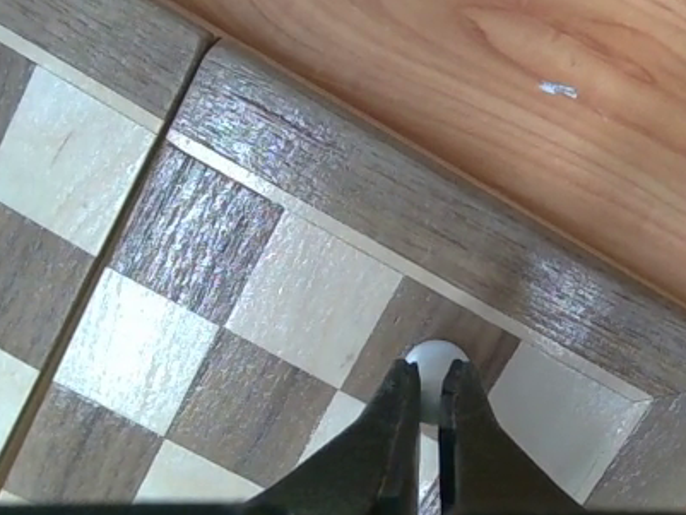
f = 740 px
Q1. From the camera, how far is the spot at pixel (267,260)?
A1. Approximately 16.5cm

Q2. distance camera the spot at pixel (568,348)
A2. Approximately 15.7cm

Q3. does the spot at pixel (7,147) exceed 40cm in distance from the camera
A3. Nope

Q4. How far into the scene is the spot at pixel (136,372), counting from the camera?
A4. Approximately 17.5cm

